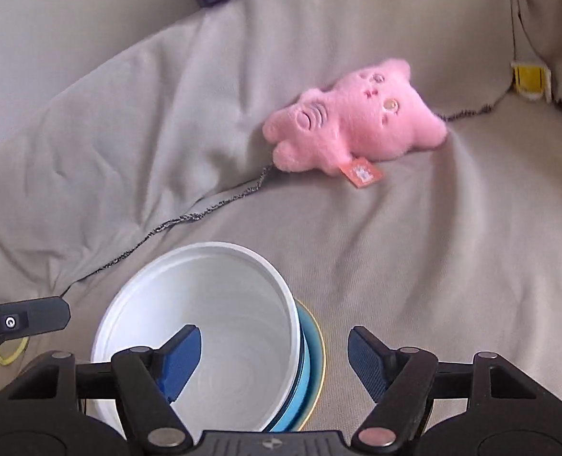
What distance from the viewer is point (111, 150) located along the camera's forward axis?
0.509 metres

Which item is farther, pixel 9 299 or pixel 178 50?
pixel 9 299

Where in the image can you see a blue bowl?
(306,355)

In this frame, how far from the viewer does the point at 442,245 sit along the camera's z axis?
0.321 m

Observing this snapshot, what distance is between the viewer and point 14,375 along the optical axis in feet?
1.525

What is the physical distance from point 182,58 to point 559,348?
1.829 feet

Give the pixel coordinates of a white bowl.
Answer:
(205, 308)

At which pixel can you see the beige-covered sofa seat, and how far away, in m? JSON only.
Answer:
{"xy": [458, 284], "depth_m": 0.285}

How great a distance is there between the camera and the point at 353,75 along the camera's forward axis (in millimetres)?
475

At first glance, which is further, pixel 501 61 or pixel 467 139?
pixel 501 61

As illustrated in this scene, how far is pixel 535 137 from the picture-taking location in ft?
1.298

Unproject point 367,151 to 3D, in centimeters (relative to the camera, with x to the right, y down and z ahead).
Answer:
(11.6, -10.2, 46.4)

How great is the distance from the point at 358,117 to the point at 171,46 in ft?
0.940

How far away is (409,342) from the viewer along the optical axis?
26.8 centimetres

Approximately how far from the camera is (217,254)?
212 mm

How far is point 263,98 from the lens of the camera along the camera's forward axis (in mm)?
515

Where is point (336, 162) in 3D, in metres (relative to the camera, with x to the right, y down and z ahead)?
(0.073, -0.087, 0.470)

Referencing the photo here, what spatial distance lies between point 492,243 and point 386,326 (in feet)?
0.443

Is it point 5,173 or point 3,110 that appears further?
point 3,110

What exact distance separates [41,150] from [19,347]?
1.203ft
